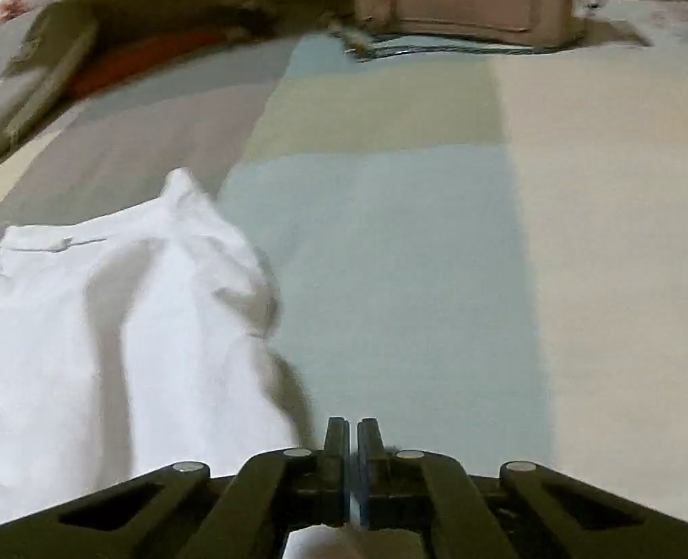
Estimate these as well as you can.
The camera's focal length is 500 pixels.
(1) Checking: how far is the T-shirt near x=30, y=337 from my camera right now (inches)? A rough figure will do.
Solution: 9
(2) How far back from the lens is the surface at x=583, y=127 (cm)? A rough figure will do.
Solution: 28
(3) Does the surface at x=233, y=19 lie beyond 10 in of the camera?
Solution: yep
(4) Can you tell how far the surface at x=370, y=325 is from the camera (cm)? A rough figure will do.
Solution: 21
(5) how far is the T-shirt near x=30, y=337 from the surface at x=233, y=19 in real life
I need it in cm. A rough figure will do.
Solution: 38
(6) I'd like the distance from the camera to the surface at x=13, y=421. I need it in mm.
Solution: 200
